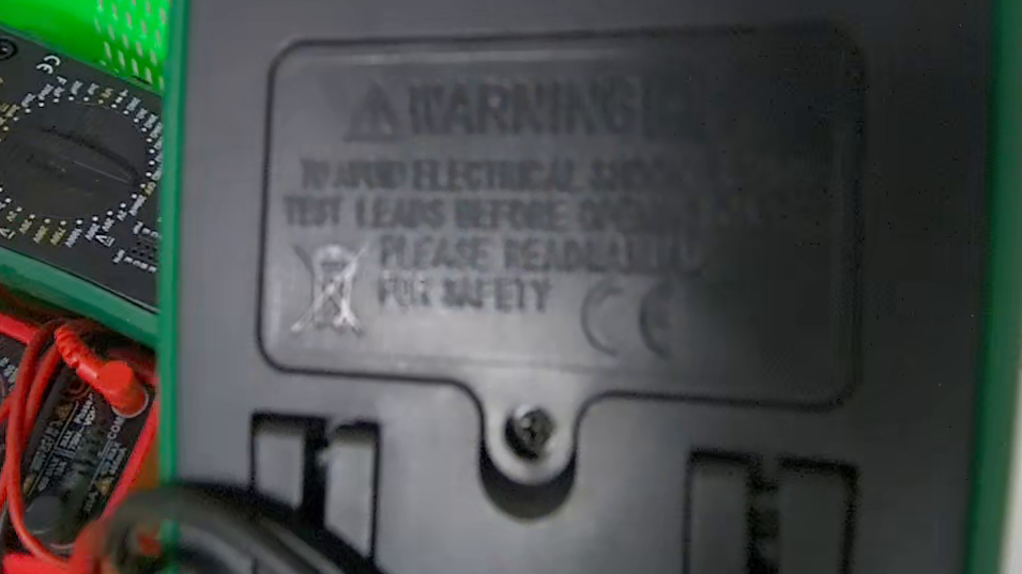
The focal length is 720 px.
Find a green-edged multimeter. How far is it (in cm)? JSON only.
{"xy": [585, 187], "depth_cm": 6.4}
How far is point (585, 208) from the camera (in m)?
0.064
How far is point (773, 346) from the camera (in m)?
0.060
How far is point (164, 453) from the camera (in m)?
0.072
